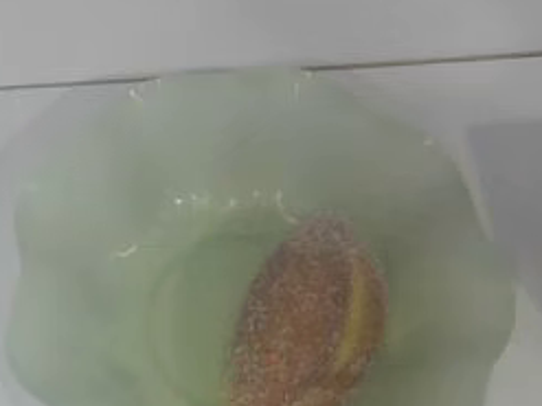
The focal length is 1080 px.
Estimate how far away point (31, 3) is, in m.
0.57
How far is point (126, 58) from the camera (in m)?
0.56
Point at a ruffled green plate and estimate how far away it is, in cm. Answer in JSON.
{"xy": [150, 224], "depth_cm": 51.9}
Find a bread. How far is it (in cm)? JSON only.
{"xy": [310, 325], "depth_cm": 45.0}
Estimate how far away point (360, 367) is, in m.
0.46
